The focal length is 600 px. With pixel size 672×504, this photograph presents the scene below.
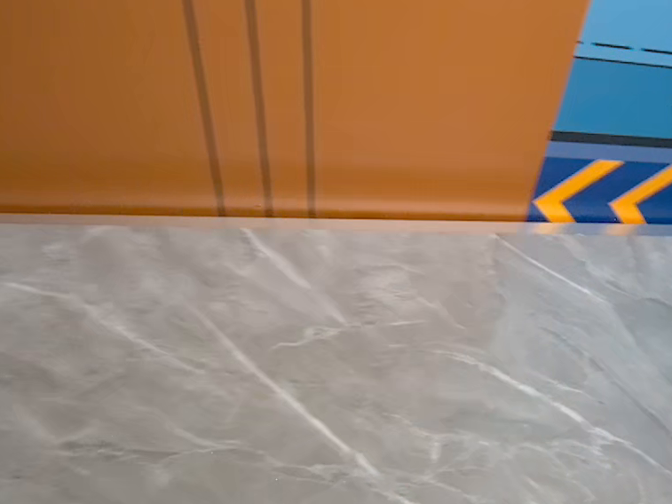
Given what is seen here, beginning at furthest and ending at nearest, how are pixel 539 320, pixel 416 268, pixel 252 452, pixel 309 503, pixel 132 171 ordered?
1. pixel 132 171
2. pixel 416 268
3. pixel 539 320
4. pixel 252 452
5. pixel 309 503

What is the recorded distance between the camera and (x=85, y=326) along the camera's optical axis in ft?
1.509

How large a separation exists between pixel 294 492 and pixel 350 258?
0.632 feet

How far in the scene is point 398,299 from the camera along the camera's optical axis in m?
0.479

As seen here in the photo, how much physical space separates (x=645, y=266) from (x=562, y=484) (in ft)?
0.786

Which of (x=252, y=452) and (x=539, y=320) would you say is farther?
(x=539, y=320)

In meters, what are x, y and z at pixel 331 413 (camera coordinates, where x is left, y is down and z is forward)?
(0.001, 0.103, 0.410)

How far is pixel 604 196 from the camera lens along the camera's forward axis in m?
0.559

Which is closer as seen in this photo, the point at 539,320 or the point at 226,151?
the point at 539,320

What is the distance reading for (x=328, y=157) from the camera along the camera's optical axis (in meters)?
0.530

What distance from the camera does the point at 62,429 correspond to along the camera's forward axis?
1.337ft

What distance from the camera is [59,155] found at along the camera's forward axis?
52.8 cm

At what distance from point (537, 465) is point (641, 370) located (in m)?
0.129

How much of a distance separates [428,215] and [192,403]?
0.265 m

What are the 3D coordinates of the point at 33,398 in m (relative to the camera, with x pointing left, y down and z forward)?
(0.176, 0.088, 0.422)

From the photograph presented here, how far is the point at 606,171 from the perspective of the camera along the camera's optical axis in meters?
0.539

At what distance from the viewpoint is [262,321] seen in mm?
464

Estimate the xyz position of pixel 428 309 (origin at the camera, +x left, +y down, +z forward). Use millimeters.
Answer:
(-74, 43, 472)

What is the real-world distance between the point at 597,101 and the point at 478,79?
0.356ft

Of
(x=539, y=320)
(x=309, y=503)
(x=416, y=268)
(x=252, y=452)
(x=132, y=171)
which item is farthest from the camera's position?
(x=132, y=171)

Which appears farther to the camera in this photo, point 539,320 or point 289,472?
point 539,320

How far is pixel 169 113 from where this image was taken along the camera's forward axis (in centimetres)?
50.5

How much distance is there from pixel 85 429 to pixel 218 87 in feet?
0.777
